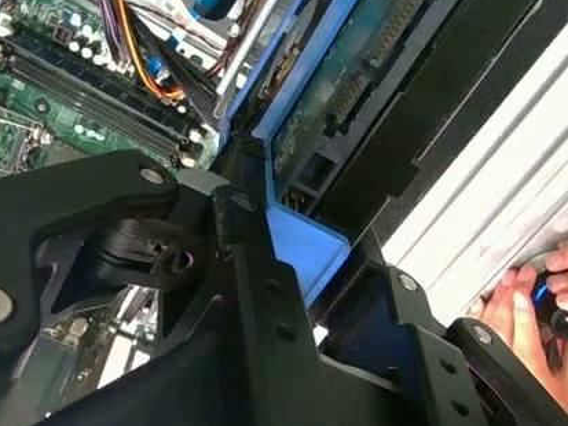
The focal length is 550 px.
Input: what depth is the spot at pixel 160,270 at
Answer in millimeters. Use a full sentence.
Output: The camera sees the spot at pixel 160,270 at a depth of 107 mm.
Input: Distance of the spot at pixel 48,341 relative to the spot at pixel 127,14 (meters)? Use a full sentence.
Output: The distance from the spot at pixel 127,14 to the spot at pixel 48,341 is 0.275 m.
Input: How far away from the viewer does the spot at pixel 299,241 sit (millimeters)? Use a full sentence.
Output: The depth of the spot at pixel 299,241 is 127 mm.
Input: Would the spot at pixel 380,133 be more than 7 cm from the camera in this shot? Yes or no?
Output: yes
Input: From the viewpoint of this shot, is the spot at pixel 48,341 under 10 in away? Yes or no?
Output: no
